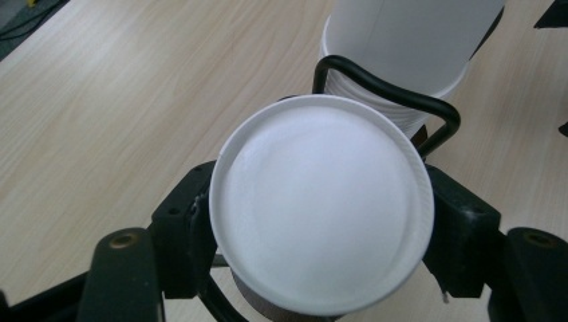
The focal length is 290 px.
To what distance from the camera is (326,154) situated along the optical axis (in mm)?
73

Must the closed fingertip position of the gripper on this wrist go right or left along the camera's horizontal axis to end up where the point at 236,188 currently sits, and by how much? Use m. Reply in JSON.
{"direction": "left", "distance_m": 0.022}

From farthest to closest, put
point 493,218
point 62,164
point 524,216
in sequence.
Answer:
point 62,164, point 524,216, point 493,218

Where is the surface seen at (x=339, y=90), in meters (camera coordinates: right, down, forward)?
(0.027, -0.035, 0.145)

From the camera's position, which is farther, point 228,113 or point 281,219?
point 228,113

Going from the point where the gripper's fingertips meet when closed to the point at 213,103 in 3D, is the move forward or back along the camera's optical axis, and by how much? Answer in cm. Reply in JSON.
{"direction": "forward", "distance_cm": 15.5}

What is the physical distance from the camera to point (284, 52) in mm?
286

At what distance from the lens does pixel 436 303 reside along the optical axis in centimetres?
20.5

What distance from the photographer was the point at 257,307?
201mm

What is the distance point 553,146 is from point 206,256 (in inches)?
11.89

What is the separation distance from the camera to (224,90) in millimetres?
273

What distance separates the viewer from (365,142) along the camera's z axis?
74 mm

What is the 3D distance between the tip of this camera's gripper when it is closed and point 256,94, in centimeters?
17.5

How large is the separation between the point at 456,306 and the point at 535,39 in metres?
0.267

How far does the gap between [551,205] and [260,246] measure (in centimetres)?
26.9

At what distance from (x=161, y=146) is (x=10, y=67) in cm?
18.7

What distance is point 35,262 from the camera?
8.75 inches

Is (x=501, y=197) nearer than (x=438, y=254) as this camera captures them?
No

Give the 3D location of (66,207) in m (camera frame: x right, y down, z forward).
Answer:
(-0.180, 0.038, 0.237)

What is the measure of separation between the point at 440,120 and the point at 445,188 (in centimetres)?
20.9

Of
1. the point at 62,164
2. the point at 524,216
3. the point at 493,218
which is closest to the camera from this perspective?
the point at 493,218

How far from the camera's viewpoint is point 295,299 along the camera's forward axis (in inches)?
2.51

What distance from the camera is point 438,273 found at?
7.6cm

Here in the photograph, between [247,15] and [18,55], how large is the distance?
236mm

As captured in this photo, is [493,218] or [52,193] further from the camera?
[52,193]

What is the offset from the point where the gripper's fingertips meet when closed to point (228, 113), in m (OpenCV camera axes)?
(-0.061, -0.051, 0.151)

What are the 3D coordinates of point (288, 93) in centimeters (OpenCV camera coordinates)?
(0.4, -6.3, 27.0)
